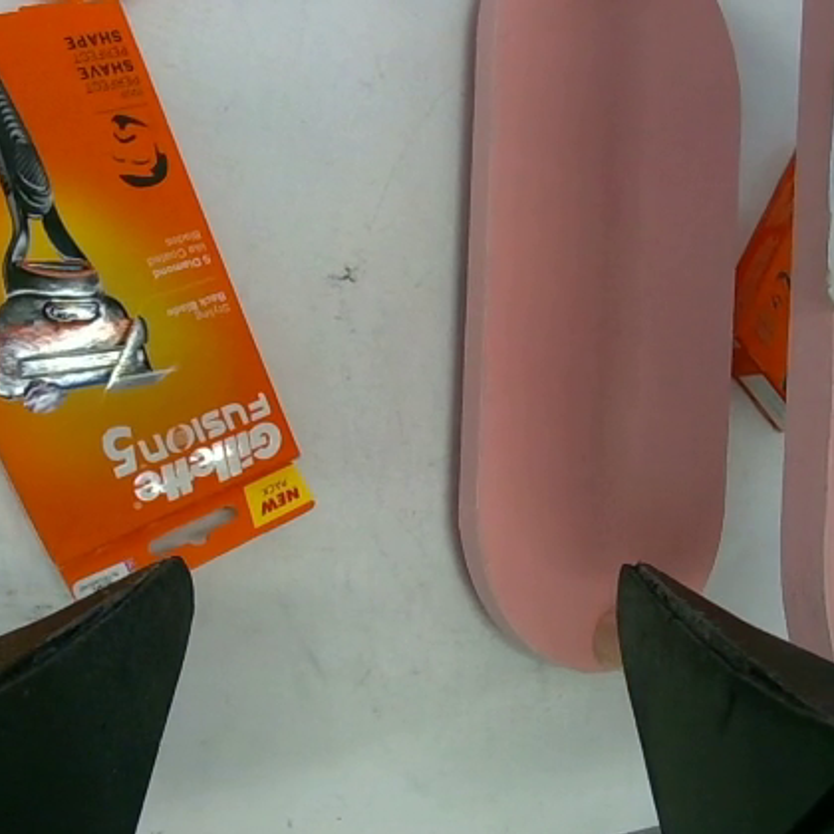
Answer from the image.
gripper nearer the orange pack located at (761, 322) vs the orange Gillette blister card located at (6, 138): the orange Gillette blister card
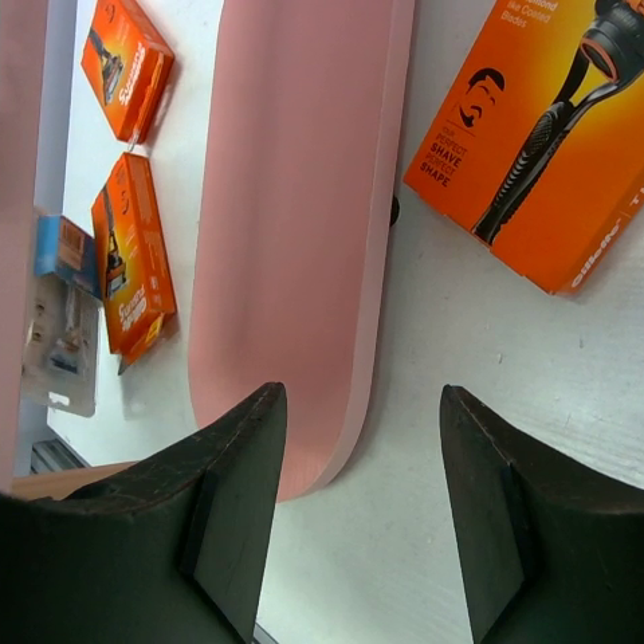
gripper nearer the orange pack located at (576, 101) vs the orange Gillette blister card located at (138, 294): the orange pack
